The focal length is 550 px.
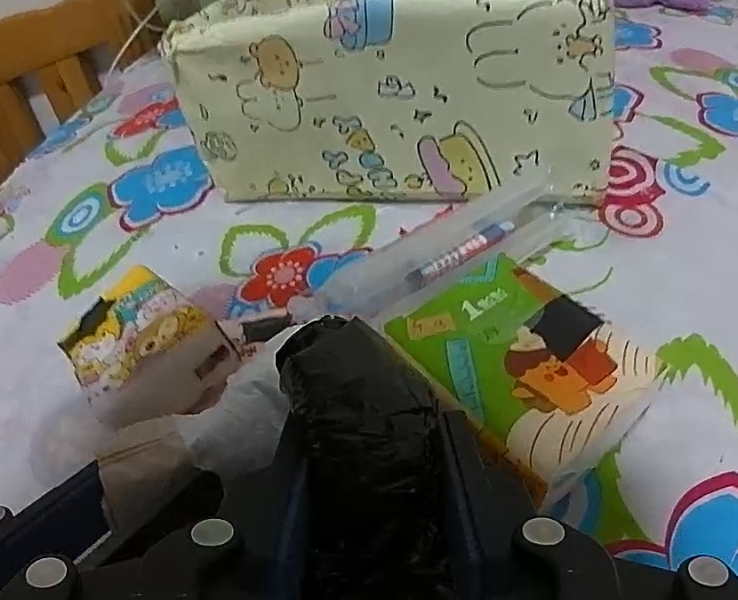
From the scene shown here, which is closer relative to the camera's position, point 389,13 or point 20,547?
point 20,547

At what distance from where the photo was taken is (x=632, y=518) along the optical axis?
132mm

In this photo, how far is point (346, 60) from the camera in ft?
0.670

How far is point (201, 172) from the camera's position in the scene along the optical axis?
0.324 metres

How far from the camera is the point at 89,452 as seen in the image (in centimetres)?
18.5

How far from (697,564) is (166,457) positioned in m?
0.123

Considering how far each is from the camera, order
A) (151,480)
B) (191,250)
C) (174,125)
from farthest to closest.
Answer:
(174,125)
(191,250)
(151,480)

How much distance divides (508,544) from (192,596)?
1.86 inches

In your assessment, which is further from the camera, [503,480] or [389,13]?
[389,13]

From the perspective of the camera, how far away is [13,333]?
0.247 meters

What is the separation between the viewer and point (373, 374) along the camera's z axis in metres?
0.111

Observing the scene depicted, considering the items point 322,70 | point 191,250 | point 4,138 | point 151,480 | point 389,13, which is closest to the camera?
point 151,480

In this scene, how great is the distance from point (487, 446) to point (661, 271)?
0.113m

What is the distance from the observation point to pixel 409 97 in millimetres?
211

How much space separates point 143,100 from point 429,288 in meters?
0.414

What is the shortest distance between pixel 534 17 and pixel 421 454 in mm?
156

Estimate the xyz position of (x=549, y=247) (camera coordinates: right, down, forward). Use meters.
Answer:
(0.074, -0.022, 0.217)

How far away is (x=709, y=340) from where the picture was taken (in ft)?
0.549

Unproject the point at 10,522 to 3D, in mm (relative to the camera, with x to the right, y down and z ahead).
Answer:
(-85, 53, 102)

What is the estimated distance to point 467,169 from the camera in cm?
23.0

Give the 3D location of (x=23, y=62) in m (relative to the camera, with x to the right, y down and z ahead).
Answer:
(-0.545, -0.369, 0.677)

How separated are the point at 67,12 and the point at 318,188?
0.643m

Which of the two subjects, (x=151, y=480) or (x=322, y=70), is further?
(x=322, y=70)
